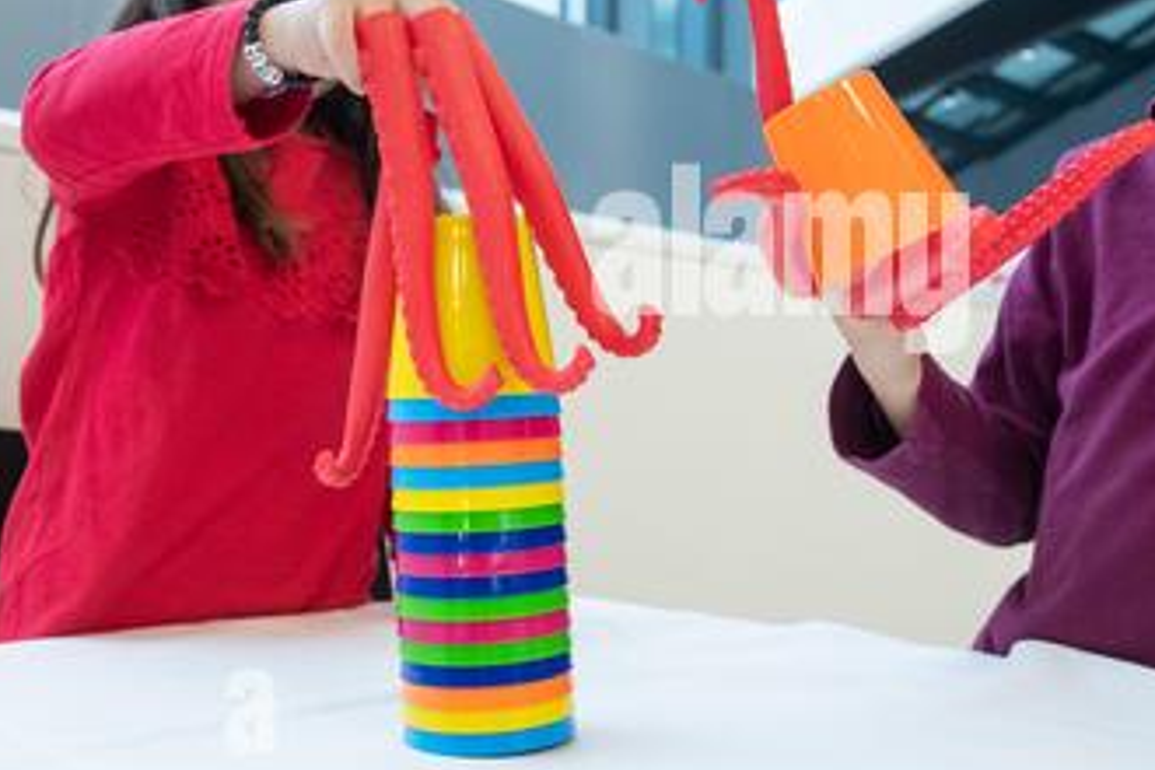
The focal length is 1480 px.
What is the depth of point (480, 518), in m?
0.358
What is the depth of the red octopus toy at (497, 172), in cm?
35.8
